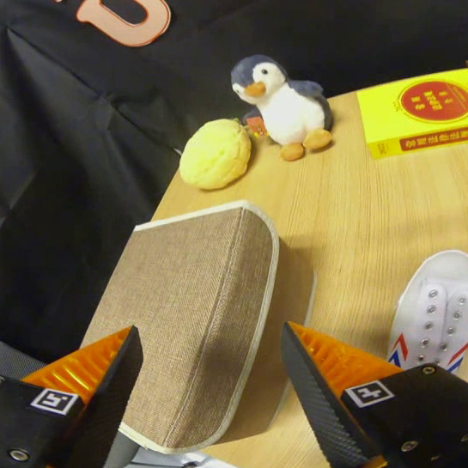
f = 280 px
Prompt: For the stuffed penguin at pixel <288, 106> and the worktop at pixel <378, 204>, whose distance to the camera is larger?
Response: the stuffed penguin

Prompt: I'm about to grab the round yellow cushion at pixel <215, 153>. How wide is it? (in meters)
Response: 0.137 m

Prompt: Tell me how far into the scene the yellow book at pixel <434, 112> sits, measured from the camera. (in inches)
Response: 11.6 in

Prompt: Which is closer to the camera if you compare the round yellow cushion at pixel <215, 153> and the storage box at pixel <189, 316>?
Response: the storage box

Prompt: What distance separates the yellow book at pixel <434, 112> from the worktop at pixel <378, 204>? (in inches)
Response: 8.0 in

